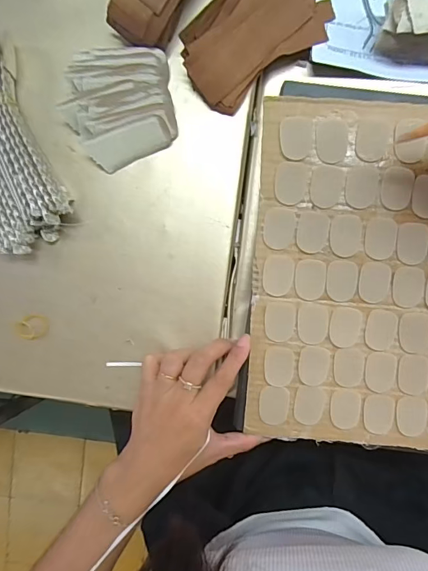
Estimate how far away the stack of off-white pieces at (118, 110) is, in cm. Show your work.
Edges: (111, 47), (111, 174)
True size ≈ 11.0 cm
Apparent size = 174 − 47 = 127 px
Focal length ≈ 410 px
Depth = focal length × true size / apparent size = 410 × 11.0 / 127 = 35.5 cm
